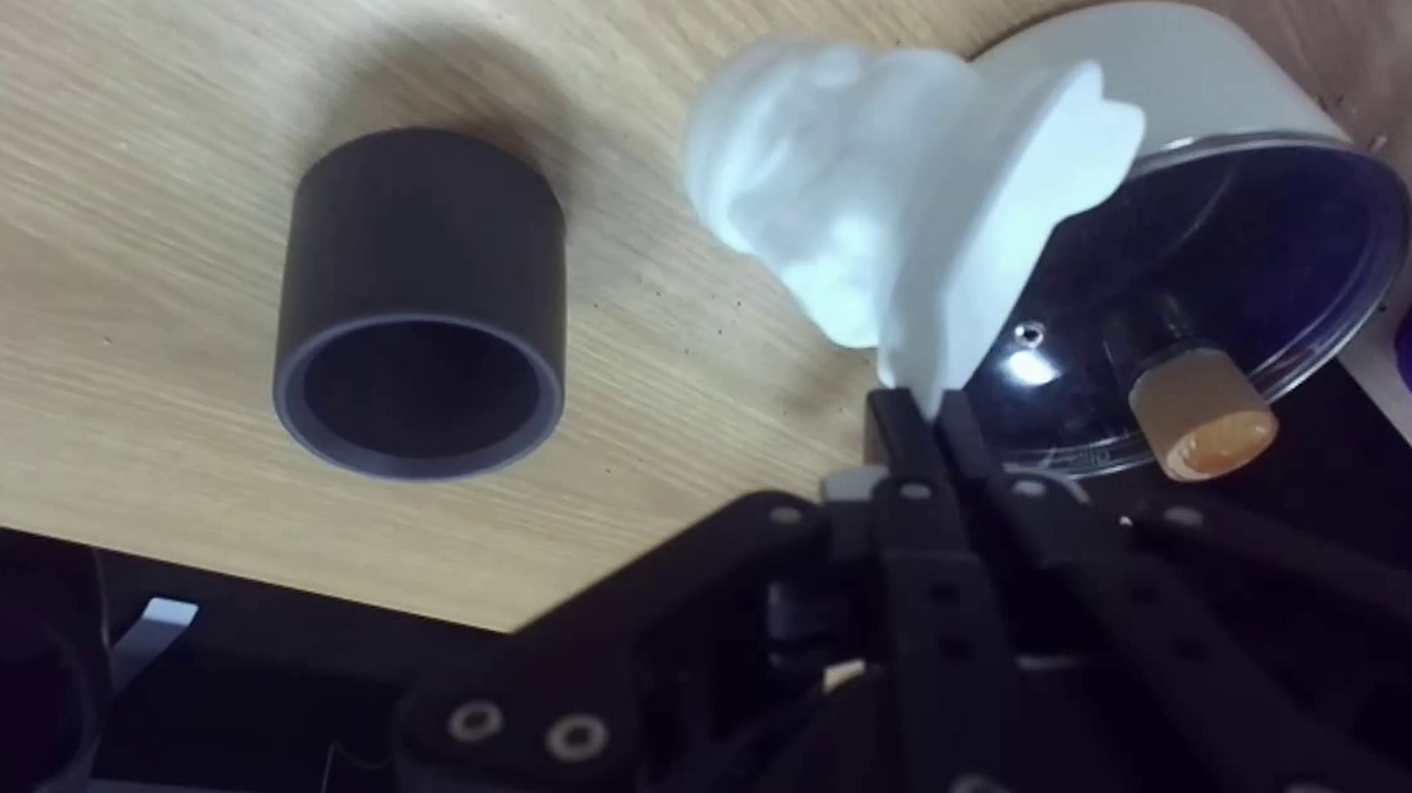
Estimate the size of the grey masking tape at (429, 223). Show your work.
True span ≈ 11.8 cm
Edges: (414, 480), (429, 128)
Span in pixels = sqrt((429 - 414)^2 + (480 - 128)^2) = 352 px
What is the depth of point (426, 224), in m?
0.280
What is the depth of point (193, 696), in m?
2.233
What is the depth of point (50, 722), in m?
1.207
